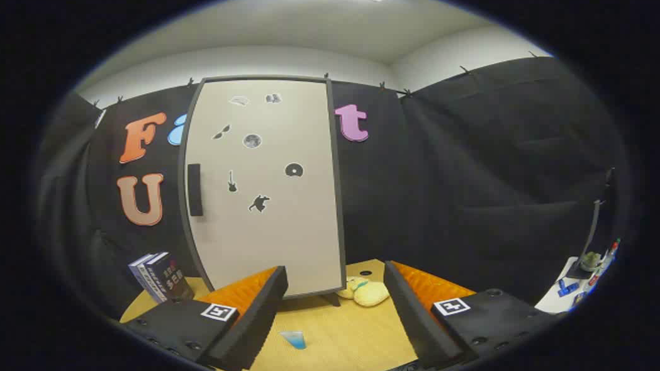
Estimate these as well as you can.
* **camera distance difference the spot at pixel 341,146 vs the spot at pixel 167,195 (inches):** 14.2
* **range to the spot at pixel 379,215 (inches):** 49.6
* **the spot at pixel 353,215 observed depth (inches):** 47.3
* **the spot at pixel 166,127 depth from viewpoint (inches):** 33.3
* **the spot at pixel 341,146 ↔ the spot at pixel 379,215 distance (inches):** 21.2
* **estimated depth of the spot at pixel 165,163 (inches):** 33.2
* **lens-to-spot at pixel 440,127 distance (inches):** 44.4
